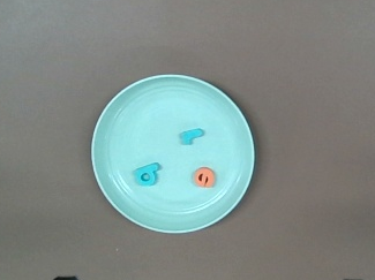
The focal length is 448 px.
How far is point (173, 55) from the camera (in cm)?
55.2
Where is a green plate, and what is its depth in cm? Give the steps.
Pixel: (133, 143)
Opposite edges: (91, 154), (255, 154)
Size in the image = 255 - 91 = 164 px
True size ≈ 20.1 cm
Depth = focal length · true size / size in the image = 448 · 20.1 / 164 = 54.9 cm
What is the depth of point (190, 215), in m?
0.572
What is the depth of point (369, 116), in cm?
56.1
